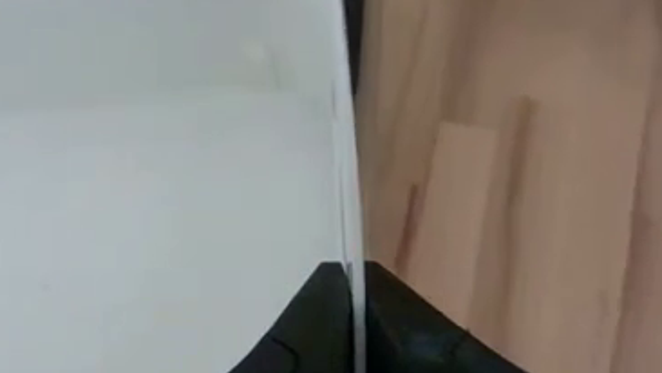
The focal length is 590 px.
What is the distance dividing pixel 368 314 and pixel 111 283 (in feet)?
0.369

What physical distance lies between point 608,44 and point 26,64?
1.279 feet

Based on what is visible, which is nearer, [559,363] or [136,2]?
[136,2]

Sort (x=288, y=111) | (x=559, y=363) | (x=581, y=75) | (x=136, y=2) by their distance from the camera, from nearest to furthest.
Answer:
(x=136, y=2), (x=288, y=111), (x=559, y=363), (x=581, y=75)

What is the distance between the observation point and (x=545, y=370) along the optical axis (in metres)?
0.385

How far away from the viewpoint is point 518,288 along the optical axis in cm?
40.1

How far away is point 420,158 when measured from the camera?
0.436 meters

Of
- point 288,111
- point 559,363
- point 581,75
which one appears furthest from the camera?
point 581,75

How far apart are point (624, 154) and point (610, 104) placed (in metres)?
0.038

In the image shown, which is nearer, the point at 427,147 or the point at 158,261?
the point at 158,261

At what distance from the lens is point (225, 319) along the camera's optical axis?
16.7 centimetres

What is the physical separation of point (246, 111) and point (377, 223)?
25.8 centimetres

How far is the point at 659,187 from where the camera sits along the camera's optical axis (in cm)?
39.7

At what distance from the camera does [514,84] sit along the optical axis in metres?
0.434

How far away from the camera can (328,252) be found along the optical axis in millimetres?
171

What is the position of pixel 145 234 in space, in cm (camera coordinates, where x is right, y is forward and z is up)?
(-5.7, 17.6, -1.5)

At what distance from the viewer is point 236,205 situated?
177 millimetres

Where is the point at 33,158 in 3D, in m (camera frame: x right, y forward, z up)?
(-0.097, 0.186, 0.009)

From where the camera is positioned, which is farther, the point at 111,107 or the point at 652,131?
the point at 652,131

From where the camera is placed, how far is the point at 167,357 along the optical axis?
0.165m

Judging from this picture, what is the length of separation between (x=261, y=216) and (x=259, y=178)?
0.012 meters

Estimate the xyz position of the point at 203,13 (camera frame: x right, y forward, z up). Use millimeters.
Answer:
(-36, 163, 48)

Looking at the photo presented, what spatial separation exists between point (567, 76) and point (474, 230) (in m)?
0.129
